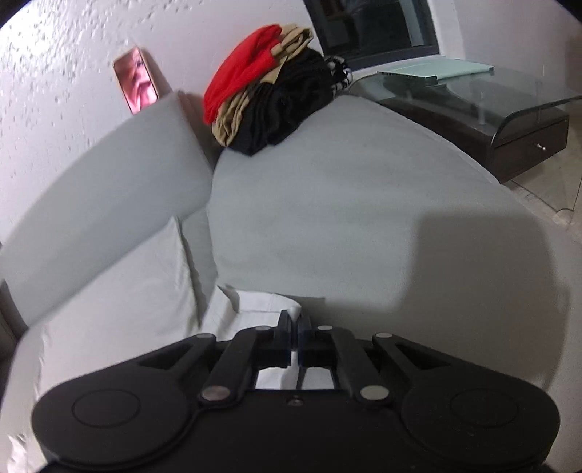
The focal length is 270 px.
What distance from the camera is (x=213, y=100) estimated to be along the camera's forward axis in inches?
15.26

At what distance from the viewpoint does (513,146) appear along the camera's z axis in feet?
1.15

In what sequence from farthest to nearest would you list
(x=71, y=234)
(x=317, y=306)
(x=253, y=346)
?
(x=71, y=234) > (x=317, y=306) > (x=253, y=346)

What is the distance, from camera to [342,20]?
1.780 feet

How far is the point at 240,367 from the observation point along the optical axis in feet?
0.22

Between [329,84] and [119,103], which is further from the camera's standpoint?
[119,103]

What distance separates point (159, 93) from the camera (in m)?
0.49

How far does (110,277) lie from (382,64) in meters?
0.91

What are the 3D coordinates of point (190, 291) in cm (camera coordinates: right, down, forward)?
(-13.8, 5.5, 33.5)

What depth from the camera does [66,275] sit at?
19.15 inches

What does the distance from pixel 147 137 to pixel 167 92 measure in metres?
0.15

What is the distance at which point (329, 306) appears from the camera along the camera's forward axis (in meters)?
0.17

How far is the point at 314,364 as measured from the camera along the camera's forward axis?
3.62 inches

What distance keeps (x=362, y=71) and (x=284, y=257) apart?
70.1cm

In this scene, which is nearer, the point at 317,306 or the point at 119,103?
the point at 317,306

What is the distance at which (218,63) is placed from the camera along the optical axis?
1.623ft

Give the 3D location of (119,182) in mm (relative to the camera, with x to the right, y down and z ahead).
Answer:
(-359, -137, 456)

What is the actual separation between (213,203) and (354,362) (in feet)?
1.37

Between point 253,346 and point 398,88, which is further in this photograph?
point 398,88

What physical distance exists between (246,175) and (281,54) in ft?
0.65

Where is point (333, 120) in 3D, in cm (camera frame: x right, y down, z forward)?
(4.8, -16.7, 32.3)

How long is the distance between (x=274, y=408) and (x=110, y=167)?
0.58 metres

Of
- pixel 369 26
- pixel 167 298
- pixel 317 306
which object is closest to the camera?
pixel 317 306
